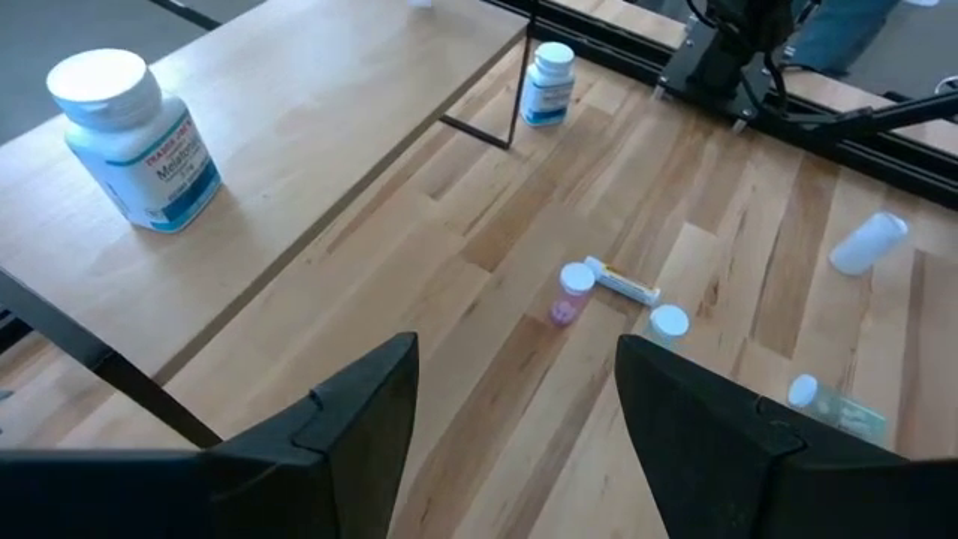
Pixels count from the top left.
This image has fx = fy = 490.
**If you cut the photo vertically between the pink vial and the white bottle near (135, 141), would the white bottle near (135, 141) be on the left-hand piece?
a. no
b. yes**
b

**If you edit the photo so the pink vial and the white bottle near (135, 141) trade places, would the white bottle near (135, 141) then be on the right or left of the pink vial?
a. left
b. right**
b

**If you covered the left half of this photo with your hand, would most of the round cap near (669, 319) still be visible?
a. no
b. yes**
b

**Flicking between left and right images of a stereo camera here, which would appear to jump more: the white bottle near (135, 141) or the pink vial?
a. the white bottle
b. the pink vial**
a

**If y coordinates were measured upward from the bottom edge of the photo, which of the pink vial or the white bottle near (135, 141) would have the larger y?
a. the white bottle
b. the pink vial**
a

